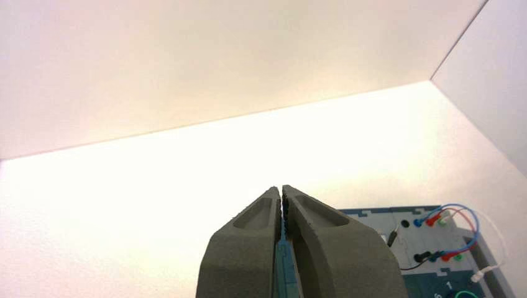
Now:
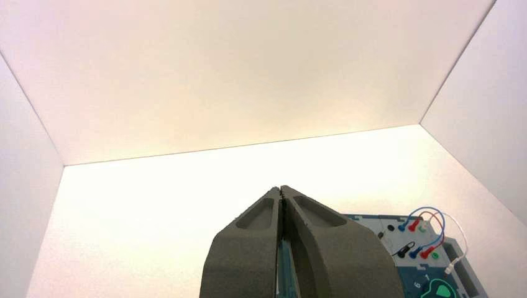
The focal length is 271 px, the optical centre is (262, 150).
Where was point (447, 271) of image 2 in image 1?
[474, 279]
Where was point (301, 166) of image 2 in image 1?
[295, 142]
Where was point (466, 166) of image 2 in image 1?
[483, 131]
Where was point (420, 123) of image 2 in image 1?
[431, 79]
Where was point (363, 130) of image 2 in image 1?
[366, 92]
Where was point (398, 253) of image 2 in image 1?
[415, 257]
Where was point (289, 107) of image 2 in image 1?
[278, 70]
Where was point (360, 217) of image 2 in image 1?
[368, 212]
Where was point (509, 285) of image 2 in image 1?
out of view
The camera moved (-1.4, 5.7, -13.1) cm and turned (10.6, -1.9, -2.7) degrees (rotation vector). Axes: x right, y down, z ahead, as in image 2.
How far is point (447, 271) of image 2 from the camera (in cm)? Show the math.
In image 1: (474, 279)
Lens distortion: small
With the camera's turn undone = (474, 279) rotated by (-10.6, 1.9, 2.7) degrees = (508, 365)
Parallax in y = 365 - 271 = 94 px
Pixels from centre = 365 - 150 = 215 px
Depth = (focal length · move down - pixels from centre · move ahead) / parallax = (271 · 5.7 - 215 · (-13.1)) / 94 = (1544.7 - (-2816.5)) / 94 = 4361.2 / 94 = 46.4 cm
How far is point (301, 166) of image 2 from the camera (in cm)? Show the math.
In image 1: (295, 142)
Lens distortion: small
With the camera's turn undone = (295, 142) rotated by (-10.6, 1.9, 2.7) degrees = (304, 194)
Parallax in y = 194 - 166 = 28 px
Pixels from centre = 194 - 150 = 44 px
Depth = (focal length · move down - pixels from centre · move ahead) / parallax = (271 · 5.7 - 44 · (-13.1)) / 28 = (1544.7 - (-576.4)) / 28 = 2121.1 / 28 = 75.8 cm
